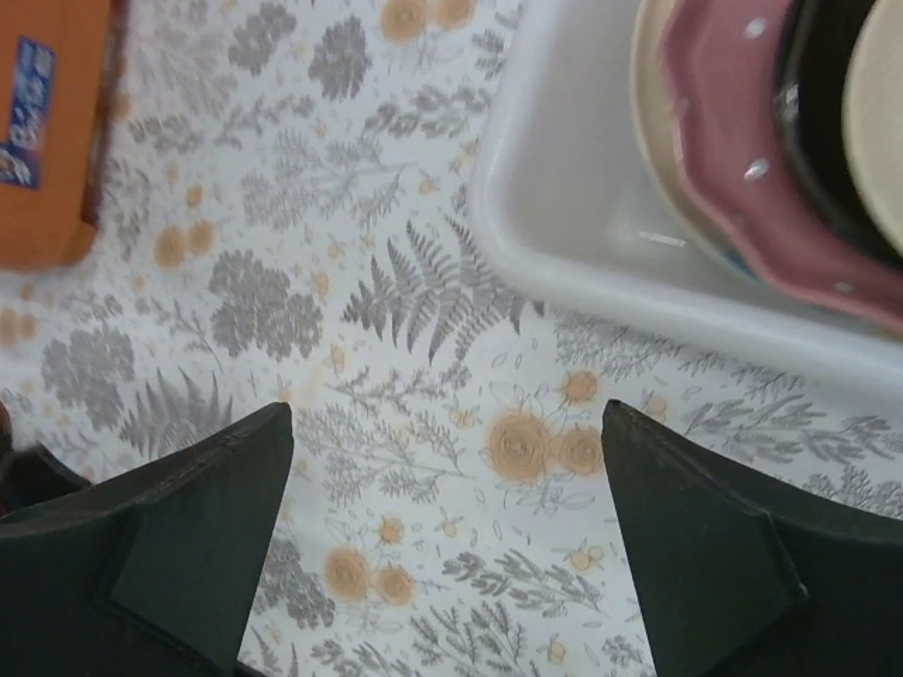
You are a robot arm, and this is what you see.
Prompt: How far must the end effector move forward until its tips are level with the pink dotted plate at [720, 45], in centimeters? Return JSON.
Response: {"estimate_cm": 13.4}

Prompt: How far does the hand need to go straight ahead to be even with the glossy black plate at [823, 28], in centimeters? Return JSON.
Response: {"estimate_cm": 11.7}

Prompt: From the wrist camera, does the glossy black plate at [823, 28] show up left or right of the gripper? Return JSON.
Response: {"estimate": "right"}

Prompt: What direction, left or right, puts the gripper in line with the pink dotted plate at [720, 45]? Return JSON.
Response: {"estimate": "right"}

